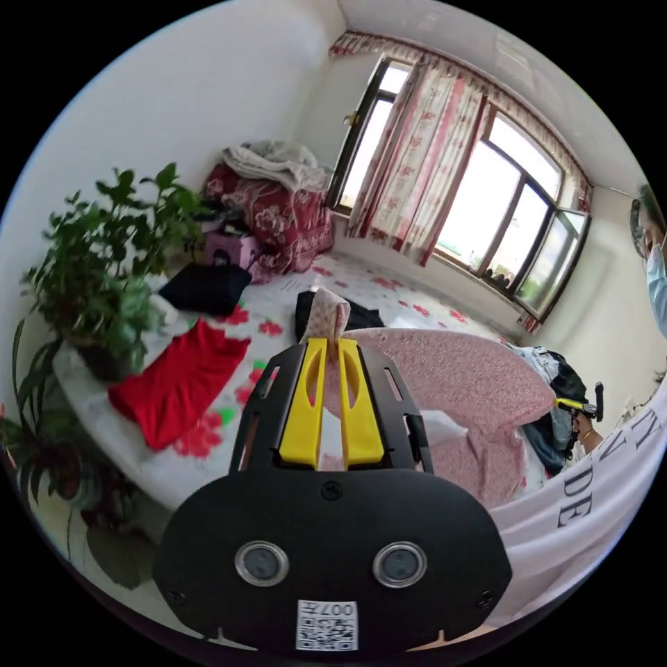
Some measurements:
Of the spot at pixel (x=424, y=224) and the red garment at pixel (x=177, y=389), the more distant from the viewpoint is the spot at pixel (x=424, y=224).
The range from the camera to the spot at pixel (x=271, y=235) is 833 mm.
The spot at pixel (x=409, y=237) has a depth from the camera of 1548 mm.
